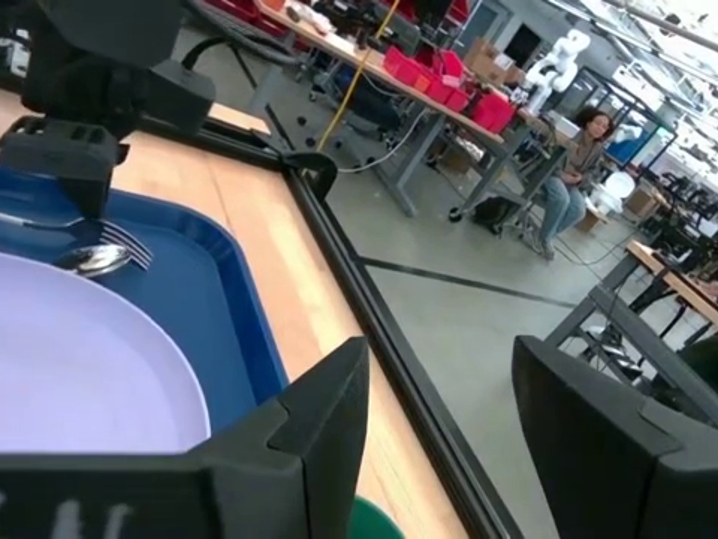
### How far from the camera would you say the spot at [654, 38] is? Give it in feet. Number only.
14.6

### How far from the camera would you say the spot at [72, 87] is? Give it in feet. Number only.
1.0

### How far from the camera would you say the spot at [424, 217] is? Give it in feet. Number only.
11.5

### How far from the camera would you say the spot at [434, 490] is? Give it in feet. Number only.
1.3

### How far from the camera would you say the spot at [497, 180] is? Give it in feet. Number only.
12.0

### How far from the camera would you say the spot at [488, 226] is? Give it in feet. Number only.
13.1

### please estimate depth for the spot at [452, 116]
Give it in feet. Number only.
9.8

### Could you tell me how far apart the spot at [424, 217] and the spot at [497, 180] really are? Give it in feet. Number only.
2.2

